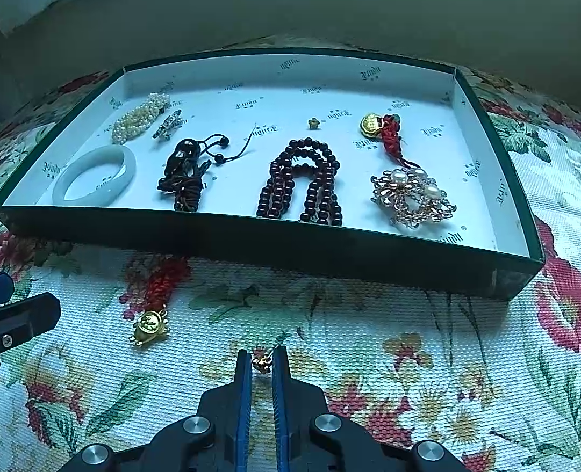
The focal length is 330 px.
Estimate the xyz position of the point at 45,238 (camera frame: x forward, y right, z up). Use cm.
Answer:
(17.7, -16.3, 0.4)

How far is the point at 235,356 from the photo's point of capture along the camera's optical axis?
0.424 ft

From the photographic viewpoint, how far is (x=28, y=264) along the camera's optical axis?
0.167 meters

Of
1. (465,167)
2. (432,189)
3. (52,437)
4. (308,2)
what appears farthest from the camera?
(308,2)

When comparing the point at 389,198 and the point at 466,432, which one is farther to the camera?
the point at 389,198

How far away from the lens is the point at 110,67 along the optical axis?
46.6 cm

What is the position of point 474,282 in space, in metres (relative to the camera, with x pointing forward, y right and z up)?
(0.131, 0.083, -0.018)

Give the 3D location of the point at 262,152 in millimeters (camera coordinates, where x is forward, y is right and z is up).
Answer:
(213, -18, 55)

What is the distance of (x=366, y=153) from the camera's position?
208 mm

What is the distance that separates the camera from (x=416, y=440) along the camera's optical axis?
10.3cm

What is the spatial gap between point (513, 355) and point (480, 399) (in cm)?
2.9

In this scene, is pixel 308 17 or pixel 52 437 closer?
pixel 52 437

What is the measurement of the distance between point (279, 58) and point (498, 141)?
7.68 inches

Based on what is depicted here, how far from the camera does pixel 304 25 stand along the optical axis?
43.5 cm

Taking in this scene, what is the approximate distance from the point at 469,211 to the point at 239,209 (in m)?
0.133

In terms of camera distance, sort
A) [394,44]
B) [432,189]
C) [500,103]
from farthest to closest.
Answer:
[394,44] → [500,103] → [432,189]

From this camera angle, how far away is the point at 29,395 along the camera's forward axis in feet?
0.371

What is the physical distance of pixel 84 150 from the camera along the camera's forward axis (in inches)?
9.60

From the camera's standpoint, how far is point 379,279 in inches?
5.75

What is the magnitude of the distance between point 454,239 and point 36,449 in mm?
239

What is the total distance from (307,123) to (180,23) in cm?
37.8

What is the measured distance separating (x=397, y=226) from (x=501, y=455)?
0.123 m

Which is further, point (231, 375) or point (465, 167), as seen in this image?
point (465, 167)
